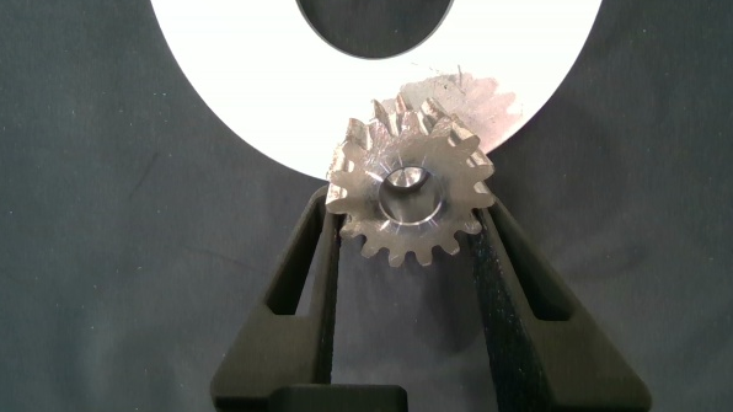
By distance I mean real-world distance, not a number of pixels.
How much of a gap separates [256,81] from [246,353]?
0.307ft

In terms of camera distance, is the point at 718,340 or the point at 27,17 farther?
the point at 718,340

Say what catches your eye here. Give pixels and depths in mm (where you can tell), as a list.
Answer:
- smaller gear (410, 192): 107 mm
- white ring plate (221, 87)

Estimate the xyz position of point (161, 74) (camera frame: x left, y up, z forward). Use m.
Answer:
(0.070, 0.045, 0.137)

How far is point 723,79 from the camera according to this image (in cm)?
13.8

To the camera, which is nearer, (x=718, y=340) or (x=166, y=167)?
(x=166, y=167)

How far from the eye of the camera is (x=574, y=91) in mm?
139

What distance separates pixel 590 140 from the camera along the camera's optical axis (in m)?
0.147

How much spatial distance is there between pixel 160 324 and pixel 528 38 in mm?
190

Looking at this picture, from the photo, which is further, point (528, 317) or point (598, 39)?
point (598, 39)

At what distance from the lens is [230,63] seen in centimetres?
13.1

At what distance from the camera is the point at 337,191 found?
0.341 feet

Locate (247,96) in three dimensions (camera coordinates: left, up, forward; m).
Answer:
(0.040, 0.037, 0.135)

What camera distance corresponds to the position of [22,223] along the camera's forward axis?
162mm

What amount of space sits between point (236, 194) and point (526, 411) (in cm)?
12.3

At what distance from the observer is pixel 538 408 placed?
0.225 ft

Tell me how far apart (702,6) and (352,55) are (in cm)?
11.5

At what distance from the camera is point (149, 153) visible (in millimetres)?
149
